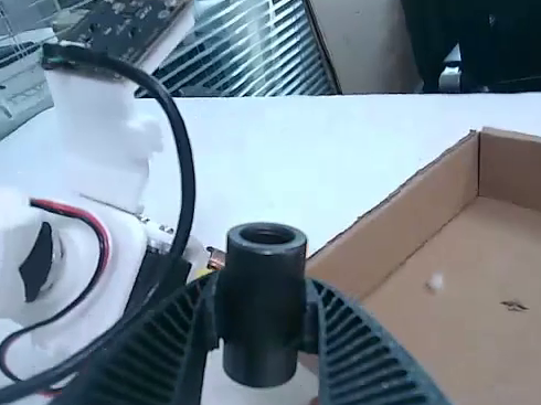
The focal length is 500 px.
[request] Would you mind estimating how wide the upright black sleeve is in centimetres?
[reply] 2.3 cm
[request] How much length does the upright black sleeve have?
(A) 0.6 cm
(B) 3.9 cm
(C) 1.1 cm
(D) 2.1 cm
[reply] (B)
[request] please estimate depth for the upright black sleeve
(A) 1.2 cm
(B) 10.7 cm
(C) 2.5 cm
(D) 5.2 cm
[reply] (B)
